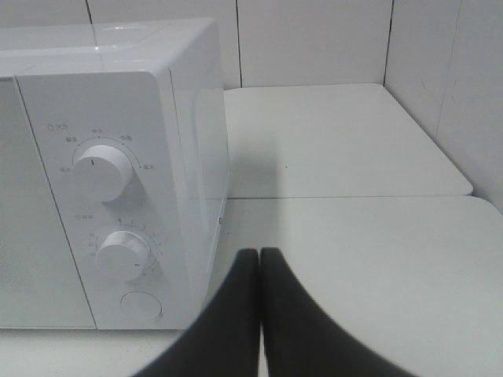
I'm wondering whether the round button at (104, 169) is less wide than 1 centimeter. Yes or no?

no

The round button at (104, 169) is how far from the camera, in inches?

8.7 inches

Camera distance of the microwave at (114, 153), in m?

0.222 meters

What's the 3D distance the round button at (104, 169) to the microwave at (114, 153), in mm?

10 millimeters

